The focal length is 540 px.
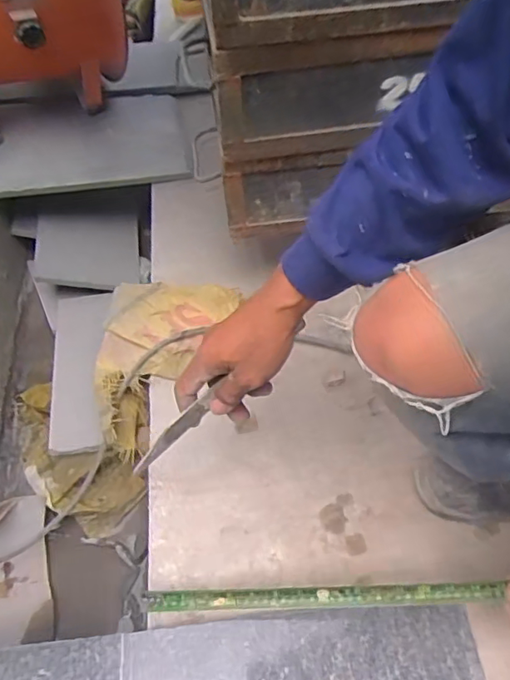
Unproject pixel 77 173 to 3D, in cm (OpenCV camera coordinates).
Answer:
(-33.7, -31.7, 103.7)

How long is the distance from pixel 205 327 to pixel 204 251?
0.605 feet

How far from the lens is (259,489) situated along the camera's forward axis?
721 millimetres

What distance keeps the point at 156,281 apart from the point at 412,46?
0.506 meters

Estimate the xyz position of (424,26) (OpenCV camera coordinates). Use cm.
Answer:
(17.2, -31.8, 55.2)

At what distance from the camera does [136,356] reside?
0.833 m

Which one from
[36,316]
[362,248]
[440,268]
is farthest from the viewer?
[36,316]

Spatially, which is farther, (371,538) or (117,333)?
(117,333)

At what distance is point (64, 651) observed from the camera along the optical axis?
0.598 meters

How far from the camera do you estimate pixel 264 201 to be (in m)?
0.732

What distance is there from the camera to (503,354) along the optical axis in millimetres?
359

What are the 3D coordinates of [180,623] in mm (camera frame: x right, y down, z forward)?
(-84, 323, 613)

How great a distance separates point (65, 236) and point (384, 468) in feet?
2.637

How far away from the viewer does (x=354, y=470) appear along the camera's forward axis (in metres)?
0.741

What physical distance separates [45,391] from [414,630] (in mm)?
717

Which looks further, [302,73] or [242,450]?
[242,450]

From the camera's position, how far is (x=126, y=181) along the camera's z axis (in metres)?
1.050

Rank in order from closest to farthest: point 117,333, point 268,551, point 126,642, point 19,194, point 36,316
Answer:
point 126,642, point 268,551, point 117,333, point 19,194, point 36,316

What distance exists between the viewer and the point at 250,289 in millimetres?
858

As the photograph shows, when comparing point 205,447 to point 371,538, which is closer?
point 371,538

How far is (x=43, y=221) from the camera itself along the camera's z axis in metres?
1.096

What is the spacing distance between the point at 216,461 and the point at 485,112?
54.1cm

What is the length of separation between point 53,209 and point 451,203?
0.891 meters
